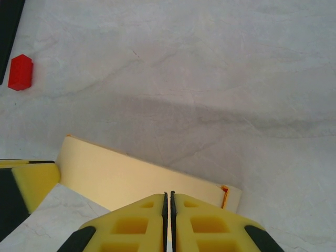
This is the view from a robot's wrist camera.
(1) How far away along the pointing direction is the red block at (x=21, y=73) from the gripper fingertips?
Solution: 31.7 cm along the approach axis.
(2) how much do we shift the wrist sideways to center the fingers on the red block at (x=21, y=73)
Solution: 27.2 cm to the left.
